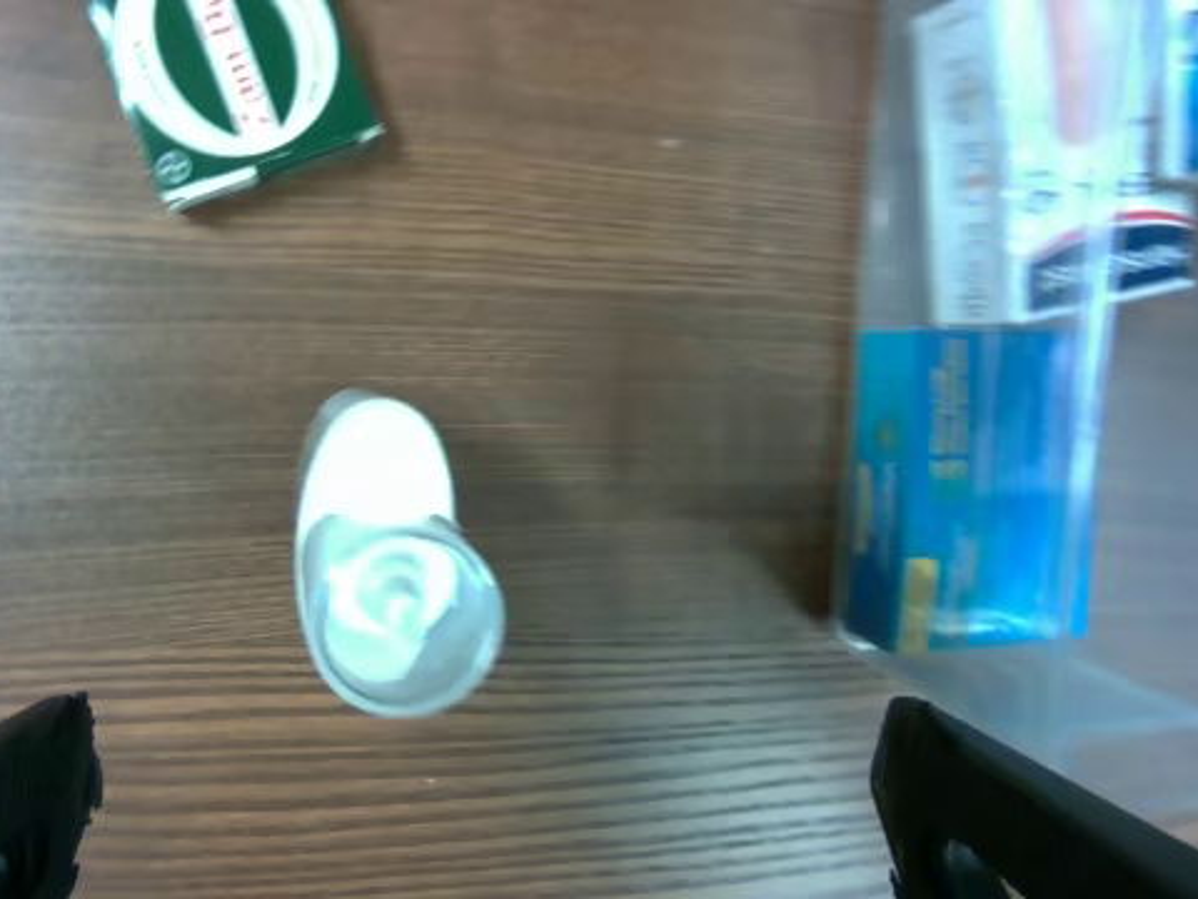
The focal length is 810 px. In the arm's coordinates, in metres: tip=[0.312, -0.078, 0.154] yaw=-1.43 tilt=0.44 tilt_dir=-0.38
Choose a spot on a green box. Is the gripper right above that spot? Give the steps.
Green box: pixel (243, 96)
Spot straight below the gripper: (434, 649)
Offset right in the picture ≈ -0.034 m
Offset up in the picture ≈ 0.120 m
Picture right, in the arm's axes = (cos(yaw), sin(yaw)) = (cos(-1.43), sin(-1.43)) = (0.140, -0.990)
Picture up, in the arm's axes = (-sin(yaw), cos(yaw)) = (0.990, 0.140)
Move = offset right · picture right + offset up · picture up = -0.034 · (0.140, -0.990) + 0.120 · (0.990, 0.140) = (0.114, 0.050) m
New position = tip + move = (0.312, -0.078) + (0.114, 0.050) = (0.426, -0.028) m
Length of the move = √(0.114² + 0.050²) = 0.124 m
Lined up (within 0.02 m)? 0.124 ≥ 0.02, so no
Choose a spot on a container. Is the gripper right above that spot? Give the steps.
Container: pixel (1129, 687)
Spot straight below the gripper: (434, 649)
Offset right in the picture ≈ 0.324 m
Offset up in the picture ≈ -0.084 m
Picture right, in the arm's axes = (cos(yaw), sin(yaw)) = (cos(-1.43), sin(-1.43)) = (0.140, -0.990)
Picture up, in the arm's axes = (-sin(yaw), cos(yaw)) = (0.990, 0.140)
Move = offset right · picture right + offset up · picture up = 0.324 · (0.140, -0.990) + (-0.084) · (0.990, 0.140) = (-0.038, -0.333) m
New position = tip + move = (0.312, -0.078) + (-0.038, -0.333) = (0.274, -0.411) m
Length of the move = √((-0.038)² + (-0.333)²) = 0.335 m
Lined up (within 0.02 m)? 0.335 ≥ 0.02, so no
